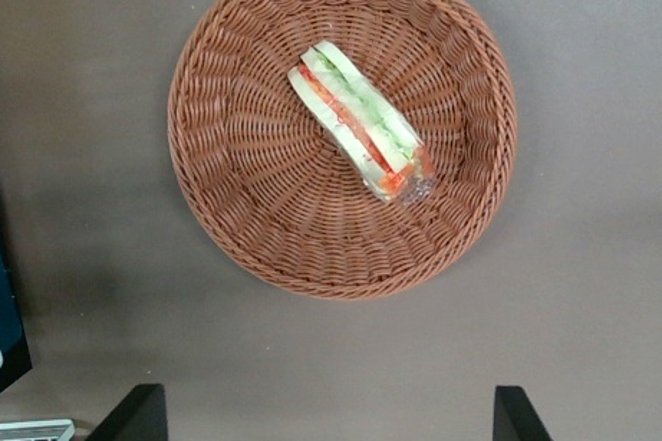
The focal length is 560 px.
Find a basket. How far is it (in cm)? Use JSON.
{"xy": [267, 186], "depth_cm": 52.6}
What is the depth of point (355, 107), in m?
0.427
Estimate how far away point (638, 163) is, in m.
0.516
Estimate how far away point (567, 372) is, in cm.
57.7
